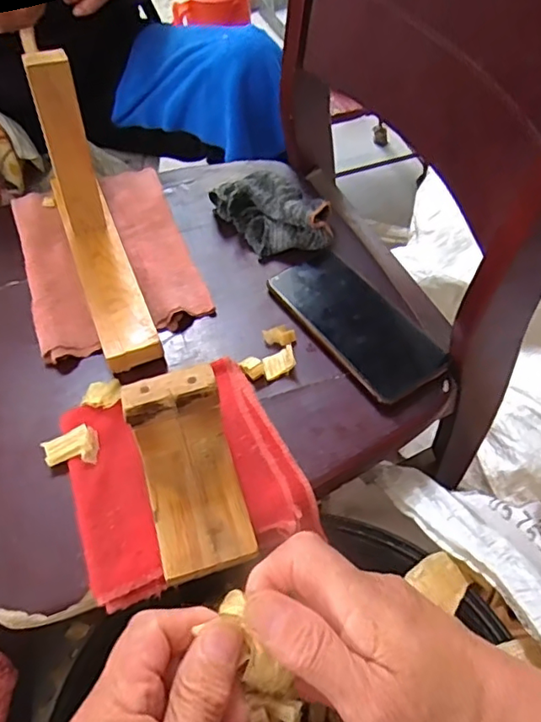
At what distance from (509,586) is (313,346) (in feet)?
0.744

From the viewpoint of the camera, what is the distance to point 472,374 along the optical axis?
1.518 ft

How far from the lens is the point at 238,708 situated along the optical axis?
24.6 centimetres

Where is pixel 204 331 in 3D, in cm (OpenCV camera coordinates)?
(-5.8, -2.6, 49.4)

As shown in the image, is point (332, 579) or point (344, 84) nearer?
point (332, 579)

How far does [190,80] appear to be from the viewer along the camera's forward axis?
28.20 inches

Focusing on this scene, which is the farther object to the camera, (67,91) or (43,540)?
(67,91)

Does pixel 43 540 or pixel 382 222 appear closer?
pixel 43 540

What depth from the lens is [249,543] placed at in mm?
363

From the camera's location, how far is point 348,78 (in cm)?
49.8

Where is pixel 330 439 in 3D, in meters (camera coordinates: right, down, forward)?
(0.045, 0.058, 0.423)

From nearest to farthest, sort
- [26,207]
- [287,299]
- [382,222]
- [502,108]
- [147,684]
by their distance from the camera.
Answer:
1. [147,684]
2. [502,108]
3. [287,299]
4. [26,207]
5. [382,222]

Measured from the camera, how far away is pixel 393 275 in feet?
1.784

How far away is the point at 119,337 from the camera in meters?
0.457

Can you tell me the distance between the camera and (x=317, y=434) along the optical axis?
1.390 feet

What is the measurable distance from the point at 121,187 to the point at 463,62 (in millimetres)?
365

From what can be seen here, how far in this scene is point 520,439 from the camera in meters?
0.658

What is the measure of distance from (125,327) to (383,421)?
222 mm

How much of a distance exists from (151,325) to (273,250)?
14.5cm

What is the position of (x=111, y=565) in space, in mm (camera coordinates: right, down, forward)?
(-104, 134, 370)

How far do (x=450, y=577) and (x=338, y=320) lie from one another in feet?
0.711

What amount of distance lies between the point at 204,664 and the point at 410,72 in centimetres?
42.8

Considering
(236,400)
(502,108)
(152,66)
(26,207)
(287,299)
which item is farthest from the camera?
(152,66)
